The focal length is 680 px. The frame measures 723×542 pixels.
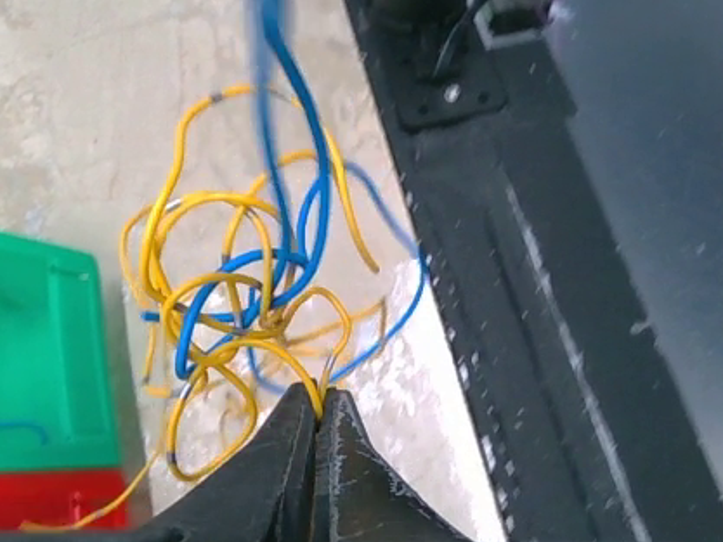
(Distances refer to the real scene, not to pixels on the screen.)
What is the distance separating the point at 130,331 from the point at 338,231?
0.442ft

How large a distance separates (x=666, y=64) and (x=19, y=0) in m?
0.453

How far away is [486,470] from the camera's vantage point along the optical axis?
1.149 ft

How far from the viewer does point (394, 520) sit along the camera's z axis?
0.261 ft

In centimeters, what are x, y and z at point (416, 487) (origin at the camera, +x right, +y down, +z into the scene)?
(2.9, 11.3, 34.7)

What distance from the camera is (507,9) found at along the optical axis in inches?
18.29

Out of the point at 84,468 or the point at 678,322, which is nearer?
the point at 84,468

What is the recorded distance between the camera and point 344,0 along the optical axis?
0.483 meters

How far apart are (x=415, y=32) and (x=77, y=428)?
1.045ft

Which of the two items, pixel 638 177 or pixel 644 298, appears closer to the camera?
pixel 644 298

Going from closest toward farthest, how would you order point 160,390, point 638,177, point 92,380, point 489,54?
point 92,380
point 160,390
point 638,177
point 489,54

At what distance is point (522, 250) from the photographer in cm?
39.6

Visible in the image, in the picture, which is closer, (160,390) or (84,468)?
(84,468)

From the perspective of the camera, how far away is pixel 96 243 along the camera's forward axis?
1.337 feet

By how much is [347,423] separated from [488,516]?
0.825 feet

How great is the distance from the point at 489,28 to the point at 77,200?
0.294 m

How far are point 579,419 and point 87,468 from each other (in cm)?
24.8

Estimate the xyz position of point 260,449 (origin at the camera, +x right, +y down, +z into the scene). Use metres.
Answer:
(-0.016, 0.028, 0.106)

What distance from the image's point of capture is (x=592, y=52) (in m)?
0.453

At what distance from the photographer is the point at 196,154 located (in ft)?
1.419

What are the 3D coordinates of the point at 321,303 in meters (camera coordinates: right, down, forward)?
(-0.023, 0.019, 0.390)

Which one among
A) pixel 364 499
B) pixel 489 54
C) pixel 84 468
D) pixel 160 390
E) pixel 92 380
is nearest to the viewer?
pixel 364 499

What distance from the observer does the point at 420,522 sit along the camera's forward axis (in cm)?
7.9
